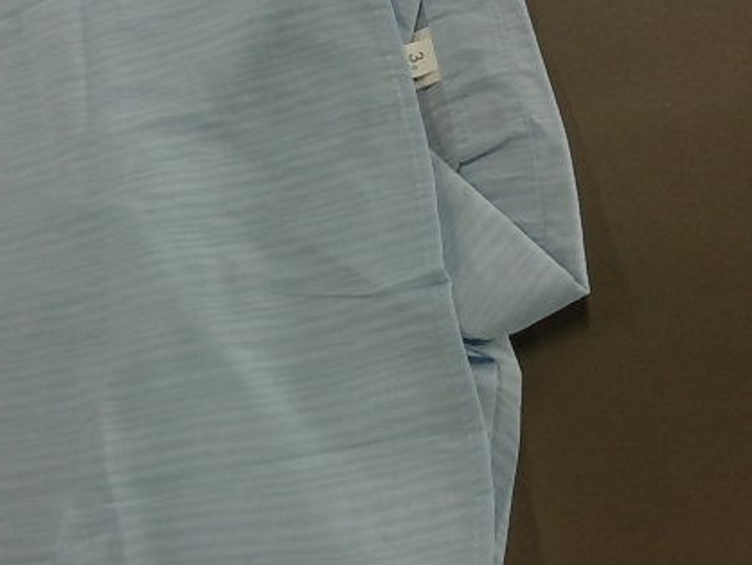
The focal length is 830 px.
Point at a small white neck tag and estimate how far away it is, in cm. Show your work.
Location: (418, 53)
Endpoints: (415, 34), (429, 83)
Size in the image = sqrt((429 - 415)**2 + (83 - 34)**2) = 51 px
Actual size ~ 2.2 cm
Distance from the camera = focal length * actual size / size in the image = 830 * 2.2 / 51 = 35.8 cm
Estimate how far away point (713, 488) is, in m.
0.281
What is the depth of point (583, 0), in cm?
33.1
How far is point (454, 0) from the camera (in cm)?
34.4
